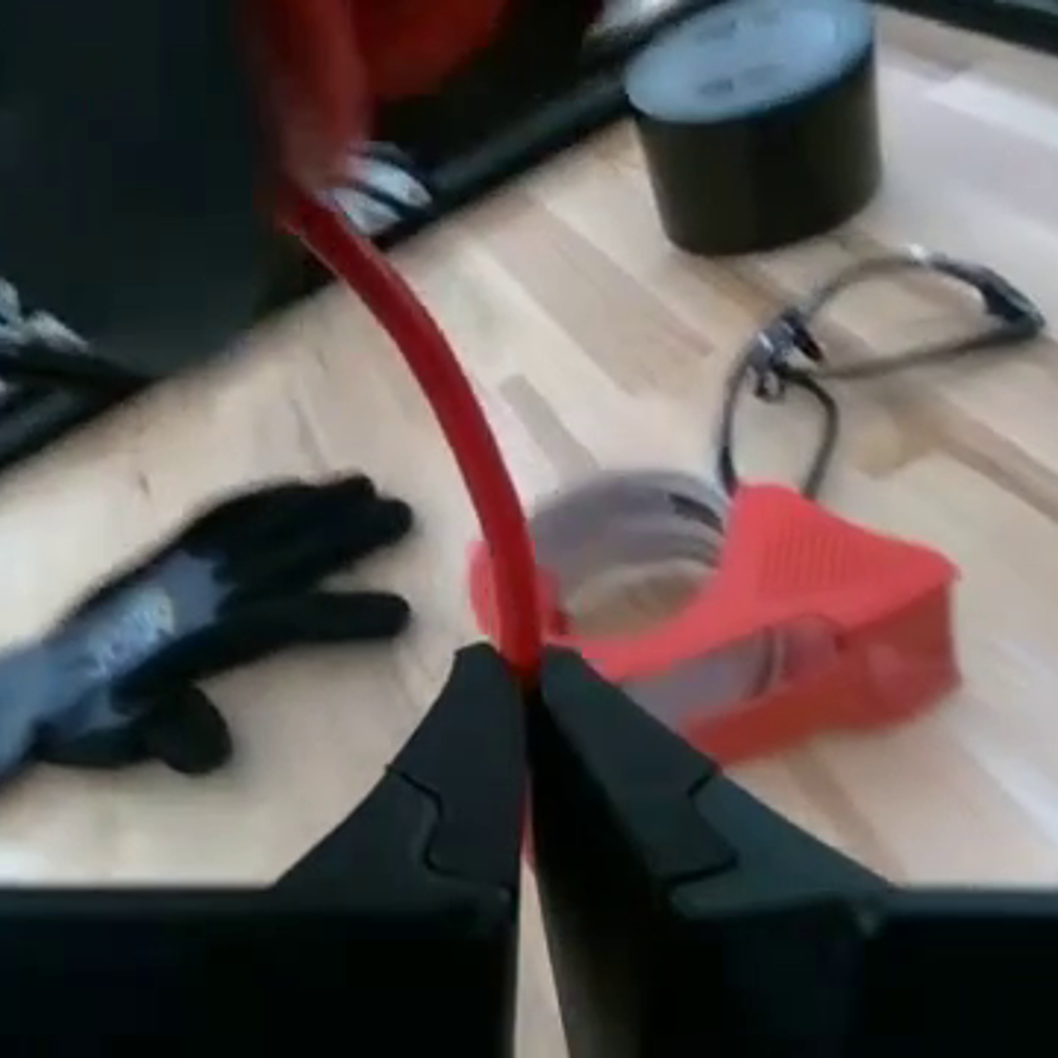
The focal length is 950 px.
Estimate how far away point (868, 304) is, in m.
0.392
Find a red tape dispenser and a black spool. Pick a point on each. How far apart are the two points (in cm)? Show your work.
Red tape dispenser: pixel (803, 650), depth ≈ 25.0 cm
Black spool: pixel (750, 86), depth ≈ 40.1 cm
Difference in the image plane ≈ 22.1 cm
Depth difference = 40.1 − 25.0 = 15.1 cm
Distance = √(difference in the image plane² + depth difference²) = √(22.1² + 15.1²) = 26.8 cm
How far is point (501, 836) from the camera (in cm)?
6.3
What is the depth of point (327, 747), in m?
0.351
